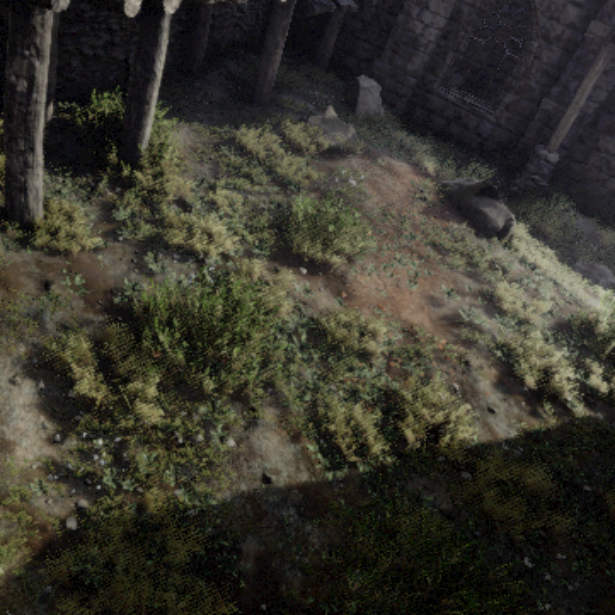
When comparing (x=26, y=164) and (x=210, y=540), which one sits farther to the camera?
(x=26, y=164)

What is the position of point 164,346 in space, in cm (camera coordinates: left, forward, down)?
(154, 563, 42)

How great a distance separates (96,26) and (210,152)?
292 cm

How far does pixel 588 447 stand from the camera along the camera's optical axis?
7.11m

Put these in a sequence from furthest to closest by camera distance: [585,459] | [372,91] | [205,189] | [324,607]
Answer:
[372,91]
[205,189]
[585,459]
[324,607]

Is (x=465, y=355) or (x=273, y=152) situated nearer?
(x=465, y=355)

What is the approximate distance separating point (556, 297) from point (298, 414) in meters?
5.70

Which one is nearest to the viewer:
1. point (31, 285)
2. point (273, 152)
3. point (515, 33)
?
point (31, 285)

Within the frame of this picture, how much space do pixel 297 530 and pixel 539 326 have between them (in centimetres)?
551

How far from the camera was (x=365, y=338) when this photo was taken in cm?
744

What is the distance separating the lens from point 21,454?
14.7ft

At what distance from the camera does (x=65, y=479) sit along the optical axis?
455cm

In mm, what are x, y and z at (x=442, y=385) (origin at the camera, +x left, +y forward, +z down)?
(-1656, 7160, 997)

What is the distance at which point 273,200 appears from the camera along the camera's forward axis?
9.21 m

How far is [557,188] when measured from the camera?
16094 mm

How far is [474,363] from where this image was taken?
7.50 meters

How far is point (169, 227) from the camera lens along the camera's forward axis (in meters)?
7.69

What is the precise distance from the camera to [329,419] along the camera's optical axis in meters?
6.13

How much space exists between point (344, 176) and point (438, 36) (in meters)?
8.05

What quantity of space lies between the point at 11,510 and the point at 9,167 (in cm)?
407

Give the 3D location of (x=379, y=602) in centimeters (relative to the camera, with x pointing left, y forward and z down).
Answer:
(-59, 480, 254)

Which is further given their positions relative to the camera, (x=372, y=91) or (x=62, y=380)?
(x=372, y=91)

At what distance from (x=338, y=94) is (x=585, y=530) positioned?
12.0 m
